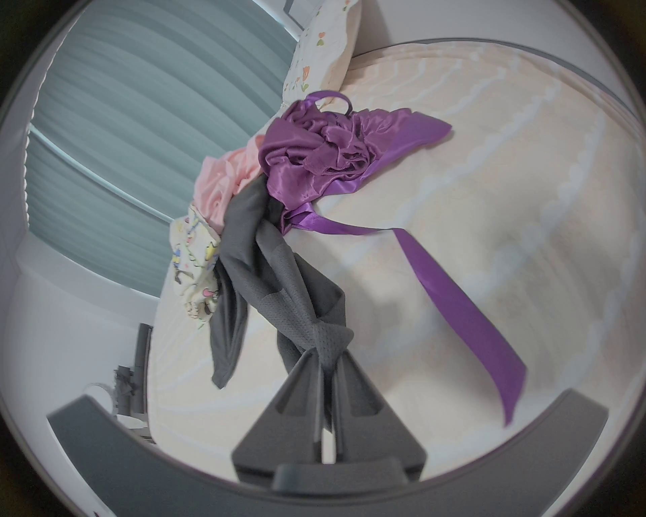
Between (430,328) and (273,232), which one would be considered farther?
(273,232)

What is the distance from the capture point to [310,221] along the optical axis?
0.630 ft

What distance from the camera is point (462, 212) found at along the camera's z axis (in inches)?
3.90

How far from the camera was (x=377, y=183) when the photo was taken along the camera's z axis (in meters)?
0.157

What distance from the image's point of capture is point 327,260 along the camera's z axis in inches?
6.44

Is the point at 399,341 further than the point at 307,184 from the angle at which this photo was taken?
No

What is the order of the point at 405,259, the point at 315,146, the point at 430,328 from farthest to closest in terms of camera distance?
the point at 315,146 → the point at 405,259 → the point at 430,328

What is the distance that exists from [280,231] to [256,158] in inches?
4.10

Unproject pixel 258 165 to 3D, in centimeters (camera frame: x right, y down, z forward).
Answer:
(-8.4, -12.3, 20.4)

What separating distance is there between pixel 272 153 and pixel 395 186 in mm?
141

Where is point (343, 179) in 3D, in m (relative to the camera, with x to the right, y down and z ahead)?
(0.023, -0.087, 0.180)

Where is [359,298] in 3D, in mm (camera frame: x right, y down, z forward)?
(28, 30, 129)

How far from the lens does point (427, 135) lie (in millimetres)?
127

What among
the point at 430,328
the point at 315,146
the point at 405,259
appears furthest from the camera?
the point at 315,146

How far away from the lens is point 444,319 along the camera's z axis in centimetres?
8.6

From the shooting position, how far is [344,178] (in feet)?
0.586

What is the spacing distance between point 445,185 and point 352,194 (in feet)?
0.294

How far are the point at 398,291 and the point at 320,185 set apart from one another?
142 mm

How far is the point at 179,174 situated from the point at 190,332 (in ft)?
4.735

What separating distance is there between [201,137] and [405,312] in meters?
1.598

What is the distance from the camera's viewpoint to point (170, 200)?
1.217 meters

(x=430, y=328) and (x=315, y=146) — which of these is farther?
(x=315, y=146)

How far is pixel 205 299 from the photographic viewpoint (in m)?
0.232
